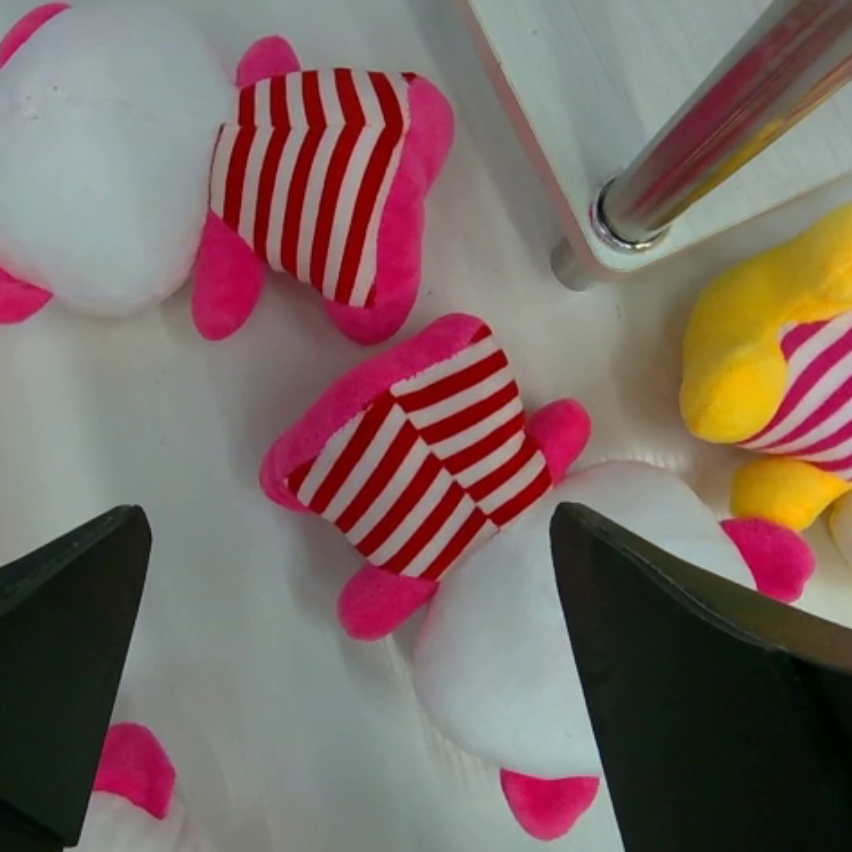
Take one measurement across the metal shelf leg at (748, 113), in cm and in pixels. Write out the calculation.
Actual size ≈ 2.3 cm
Endpoints: (714, 71), (772, 142)
Size in pixels = √((772 − 714)² + (142 − 71)²) = 92 px
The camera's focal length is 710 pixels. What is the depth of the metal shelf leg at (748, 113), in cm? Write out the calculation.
Depth = focal length × actual size / size in pixels = 710 × 2.3 / 92 = 17.7 cm
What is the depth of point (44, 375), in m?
0.319
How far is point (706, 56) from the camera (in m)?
0.259
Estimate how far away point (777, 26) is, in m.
0.149
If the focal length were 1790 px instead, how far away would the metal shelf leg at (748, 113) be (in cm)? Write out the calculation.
Depth = focal length × actual size / size in pixels = 1790 × 2.3 / 92 = 44.8 cm
